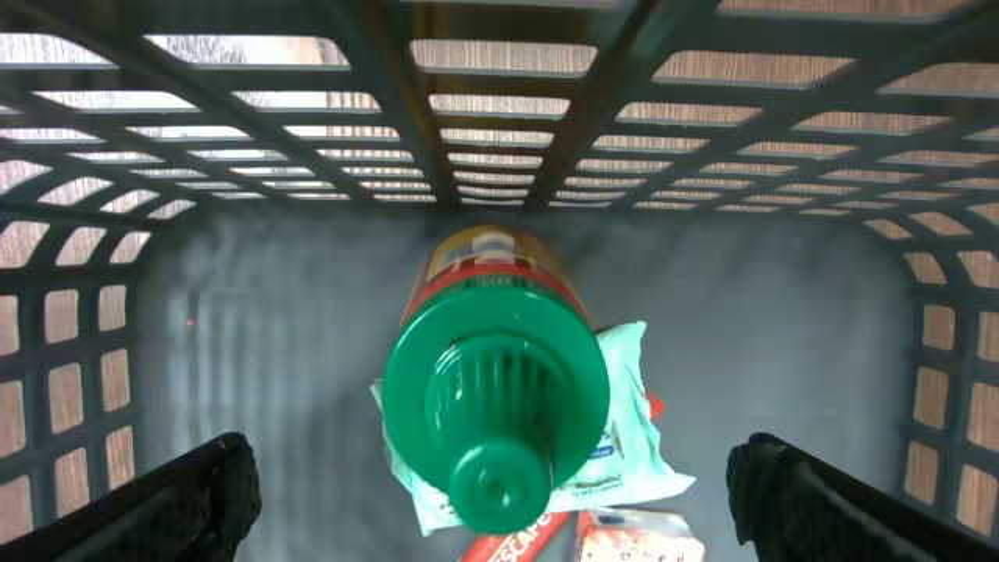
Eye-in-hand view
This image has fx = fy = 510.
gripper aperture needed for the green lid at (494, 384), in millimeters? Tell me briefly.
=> The span of the green lid at (494, 384) from edge to edge is 38 millimeters.
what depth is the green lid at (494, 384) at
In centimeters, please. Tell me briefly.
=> In camera coordinates, the green lid at (494, 384) has a depth of 7.7 centimeters.
